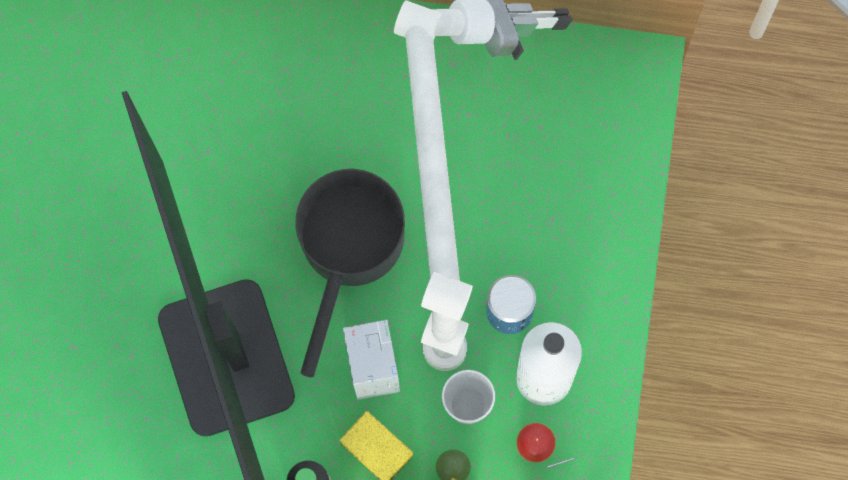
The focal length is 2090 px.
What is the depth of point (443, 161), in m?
3.006
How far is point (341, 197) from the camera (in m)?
3.344
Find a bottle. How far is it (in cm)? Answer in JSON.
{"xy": [548, 363], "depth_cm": 301.1}
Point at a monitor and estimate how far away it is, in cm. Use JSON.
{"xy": [217, 334], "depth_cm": 301.6}
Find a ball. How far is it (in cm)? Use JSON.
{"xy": [453, 465], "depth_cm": 319.6}
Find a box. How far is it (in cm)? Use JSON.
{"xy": [371, 359], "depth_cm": 313.4}
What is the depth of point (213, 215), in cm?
334.4
